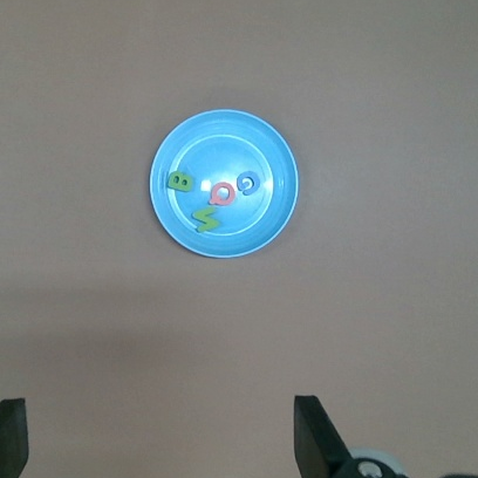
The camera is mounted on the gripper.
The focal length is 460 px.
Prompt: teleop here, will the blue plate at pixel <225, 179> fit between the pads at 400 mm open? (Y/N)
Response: Y

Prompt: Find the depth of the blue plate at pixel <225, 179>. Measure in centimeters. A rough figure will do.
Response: 63

